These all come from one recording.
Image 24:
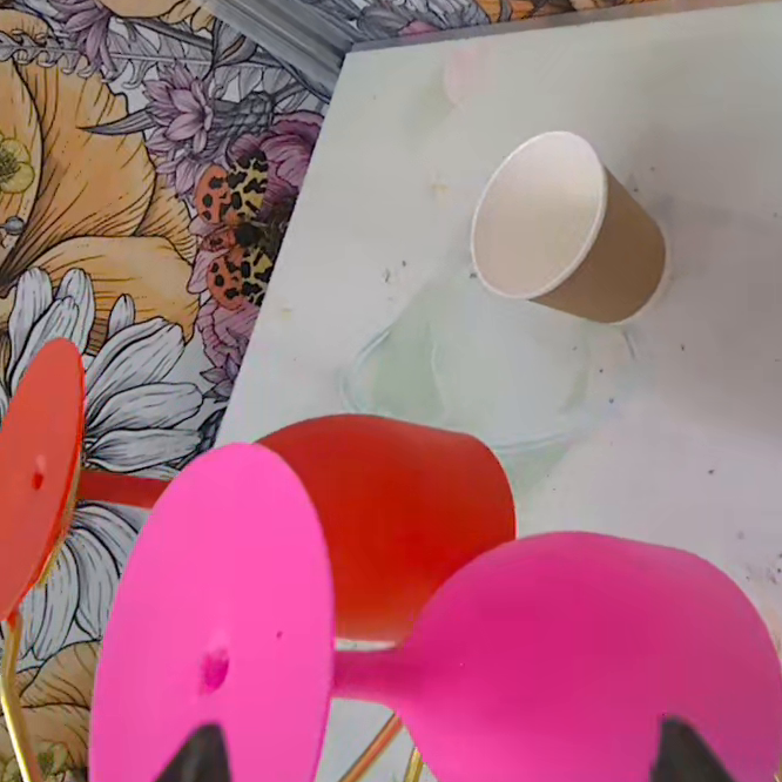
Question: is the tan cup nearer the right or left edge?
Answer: right

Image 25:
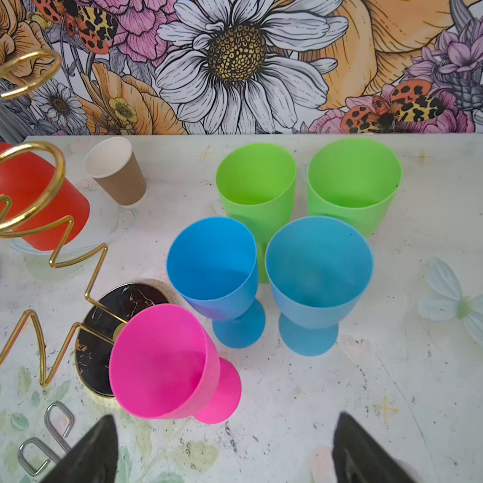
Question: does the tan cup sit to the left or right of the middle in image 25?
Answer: left

